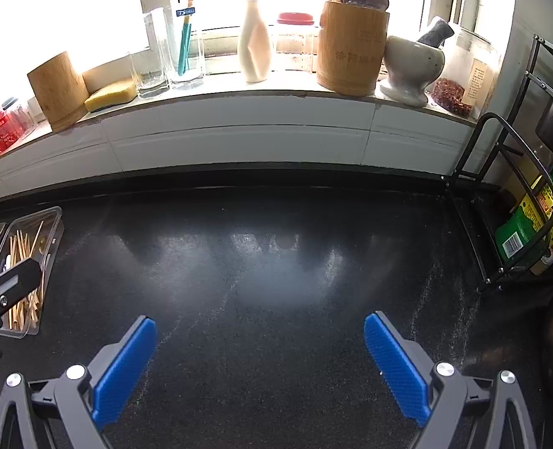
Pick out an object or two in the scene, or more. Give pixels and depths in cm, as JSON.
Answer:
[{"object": "white bottle", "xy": [255, 38], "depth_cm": 29.2}, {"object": "mortar", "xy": [411, 65], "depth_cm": 27.9}]

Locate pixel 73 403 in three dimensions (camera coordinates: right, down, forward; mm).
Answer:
(-57, 49, 41)

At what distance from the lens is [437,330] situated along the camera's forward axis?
292 mm

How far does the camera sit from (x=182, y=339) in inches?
11.21

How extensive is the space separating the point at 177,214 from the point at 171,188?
0.07 metres

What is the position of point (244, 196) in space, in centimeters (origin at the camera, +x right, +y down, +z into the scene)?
(-5.4, -4.8, 43.8)

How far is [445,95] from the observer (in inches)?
13.00

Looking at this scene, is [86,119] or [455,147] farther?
[455,147]

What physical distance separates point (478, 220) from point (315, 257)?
358 mm

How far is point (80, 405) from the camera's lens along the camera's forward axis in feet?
0.14

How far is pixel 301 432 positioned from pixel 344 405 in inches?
2.37

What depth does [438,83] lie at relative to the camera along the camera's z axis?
343 mm

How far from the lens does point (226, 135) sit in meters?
0.39

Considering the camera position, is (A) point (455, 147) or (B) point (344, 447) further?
(A) point (455, 147)

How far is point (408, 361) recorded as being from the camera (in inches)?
2.85

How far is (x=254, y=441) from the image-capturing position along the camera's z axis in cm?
21.1

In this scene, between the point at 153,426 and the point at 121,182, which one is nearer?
the point at 153,426

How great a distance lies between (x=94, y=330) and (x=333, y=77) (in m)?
0.50
